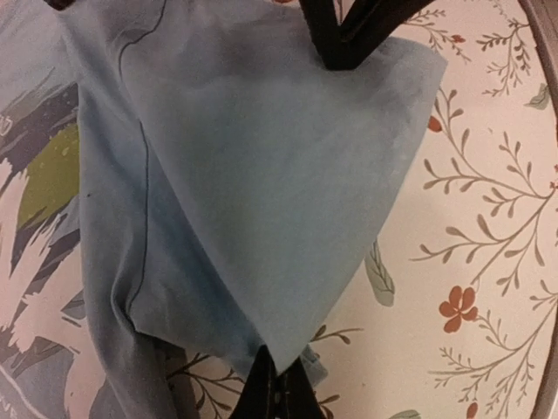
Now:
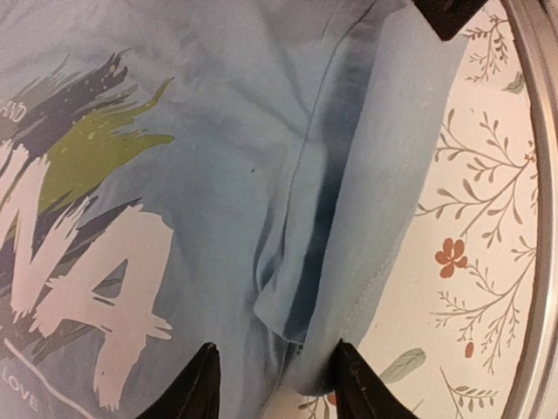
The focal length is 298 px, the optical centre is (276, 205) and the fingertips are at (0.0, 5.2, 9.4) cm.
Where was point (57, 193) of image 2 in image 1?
[34, 209]
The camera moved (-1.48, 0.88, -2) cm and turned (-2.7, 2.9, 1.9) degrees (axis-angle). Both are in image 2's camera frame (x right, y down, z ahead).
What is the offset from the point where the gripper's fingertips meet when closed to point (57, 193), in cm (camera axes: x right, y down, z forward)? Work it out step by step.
Same point in image 1: (34, 209)
Lens distortion: too large to triangulate
Estimated depth ≈ 14.8 cm
Right of the camera ≈ -13.3 cm
Down from the camera ≈ -0.7 cm
Offset = (right, down, depth) - fingertips = (-13.3, -0.7, 14.8) - (0.0, 5.2, 9.4) = (-13.3, -5.9, 5.4) cm
Would closing now pinch that exact spot? no
